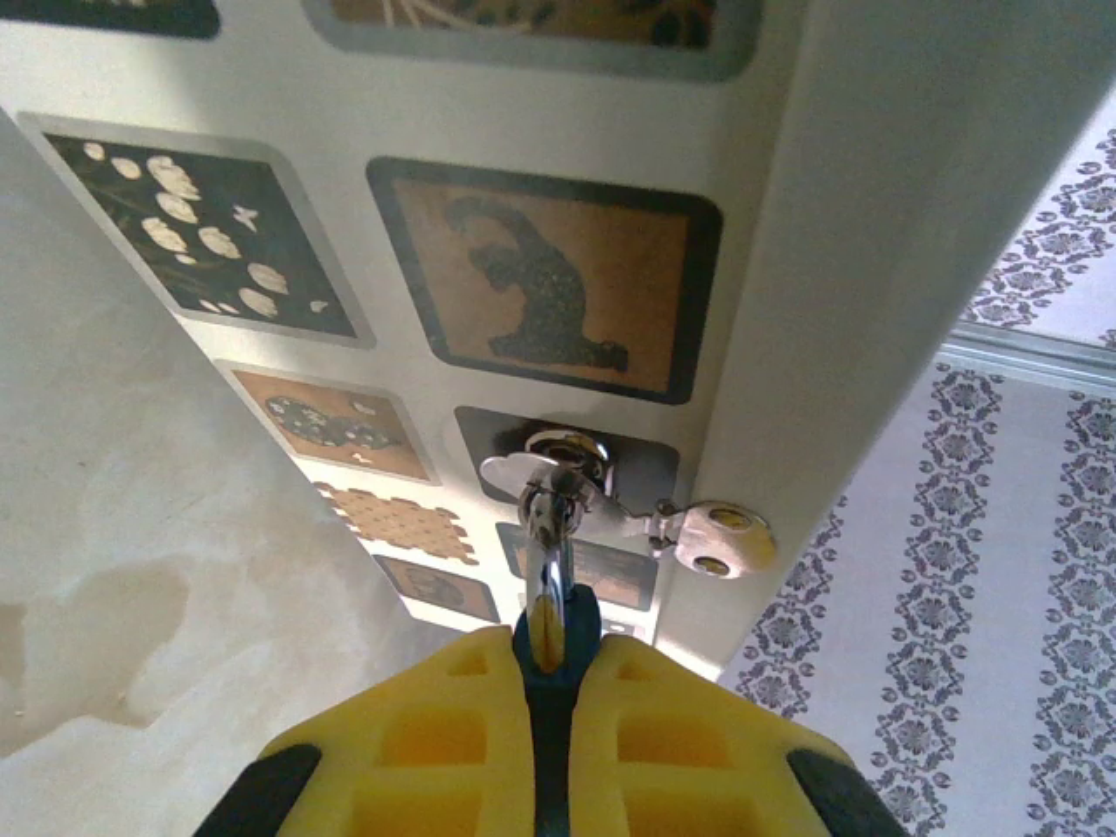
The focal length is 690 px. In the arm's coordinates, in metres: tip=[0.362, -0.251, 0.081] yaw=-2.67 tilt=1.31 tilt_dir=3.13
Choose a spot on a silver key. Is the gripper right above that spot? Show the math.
Silver key: pixel (550, 550)
Where the gripper would land: (149, 547)
Gap right in the picture ≈ 0.006 m
Gap up in the picture ≈ 0.023 m
Picture right, in the arm's axes = (cos(yaw), sin(yaw)) = (cos(-2.67), sin(-2.67)) = (-0.891, -0.454)
Picture up, in the arm's axes = (-sin(yaw), cos(yaw)) = (0.454, -0.891)
Move = gap right × picture right + gap up × picture up = 0.006 × (-0.891, -0.454) + 0.023 × (0.454, -0.891) = (0.005, -0.023) m
Target = tip + move = (0.362, -0.251) + (0.005, -0.023) = (0.367, -0.274) m
Length of the move = √(0.005² + (-0.023)²) = 0.024 m
Lined up (within 0.02 m)? 0.024 ≥ 0.02, so no
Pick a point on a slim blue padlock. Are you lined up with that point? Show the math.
Slim blue padlock: pixel (551, 672)
Where the gripper would land: (149, 547)
Gap right in the picture ≈ -0.004 m
Gap up in the picture ≈ 0.013 m (measured parallel to the ground, though from here the point appears below the landing spot)
Picture right, in the arm's axes = (cos(yaw), sin(yaw)) = (cos(-2.67), sin(-2.67)) = (-0.891, -0.454)
Picture up, in the arm's axes = (-sin(yaw), cos(yaw)) = (0.454, -0.891)
Move = gap right × picture right + gap up × picture up = -0.004 × (-0.891, -0.454) + 0.013 × (0.454, -0.891) = (0.009, -0.010) m
Target = tip + move = (0.362, -0.251) + (0.009, -0.010) = (0.371, -0.261) m
Length of the move = √(0.009² + (-0.010)²) = 0.013 m
Lined up (within 0.02 m)? 0.013 < 0.02, so yes
